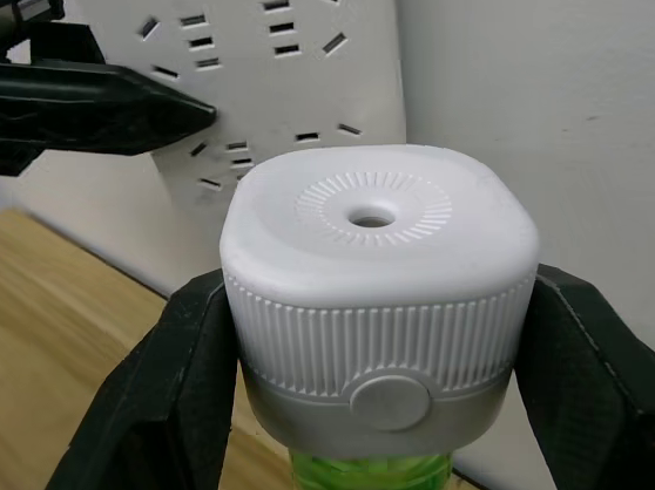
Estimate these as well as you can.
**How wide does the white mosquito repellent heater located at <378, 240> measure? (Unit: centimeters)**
About 5.0 cm.

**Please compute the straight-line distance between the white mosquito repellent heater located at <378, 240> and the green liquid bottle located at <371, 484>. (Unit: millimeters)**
~50 mm

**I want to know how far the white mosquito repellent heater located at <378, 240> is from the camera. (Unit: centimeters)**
The white mosquito repellent heater located at <378, 240> sits about 7.7 cm away.

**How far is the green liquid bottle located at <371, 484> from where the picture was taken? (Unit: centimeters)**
Estimated at 9.0 cm.

